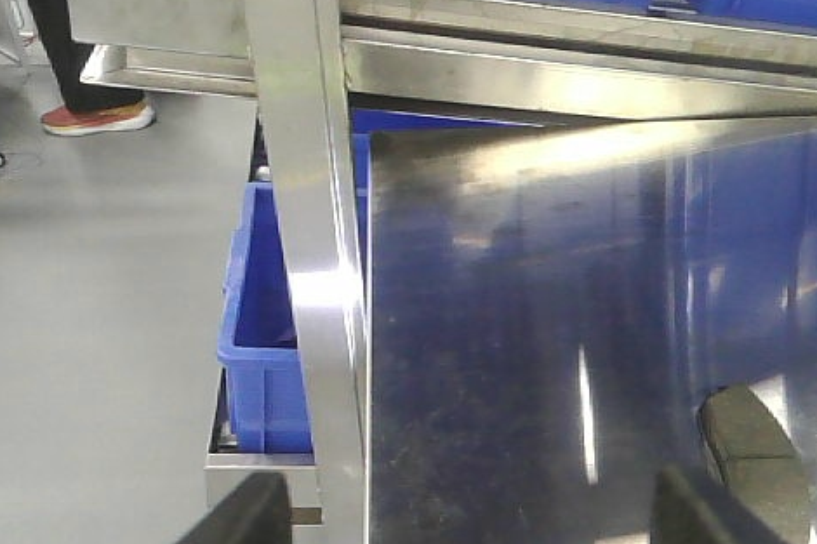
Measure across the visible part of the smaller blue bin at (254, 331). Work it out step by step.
Real span ≈ 28.2 cm
Opposite edges: (238, 229), (273, 452)
Span in pixels = √((273 − 238)² + (452 − 229)²) = 226 px
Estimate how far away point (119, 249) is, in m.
1.734
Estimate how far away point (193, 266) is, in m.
1.692
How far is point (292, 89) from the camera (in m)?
0.628
